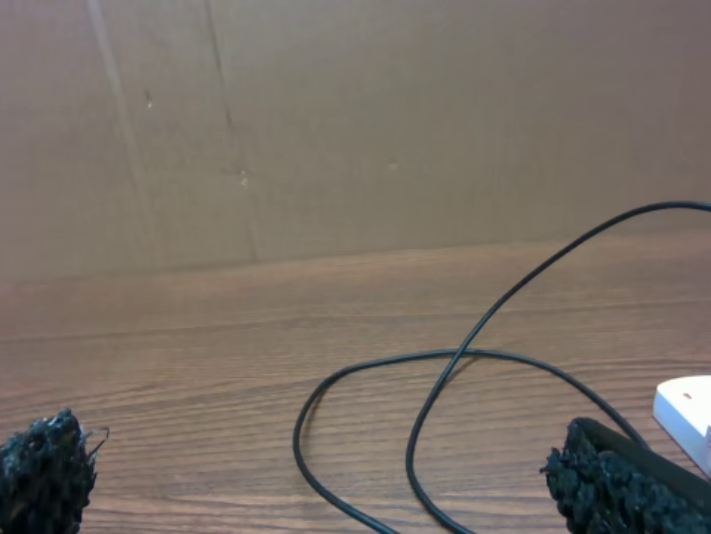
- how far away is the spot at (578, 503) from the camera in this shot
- 91 millimeters
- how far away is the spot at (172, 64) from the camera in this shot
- 555 millimeters
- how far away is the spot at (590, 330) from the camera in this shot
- 422 millimeters
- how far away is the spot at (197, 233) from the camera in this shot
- 641 millimeters
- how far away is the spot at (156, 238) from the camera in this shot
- 648 millimeters
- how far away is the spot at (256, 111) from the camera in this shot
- 573 millimeters
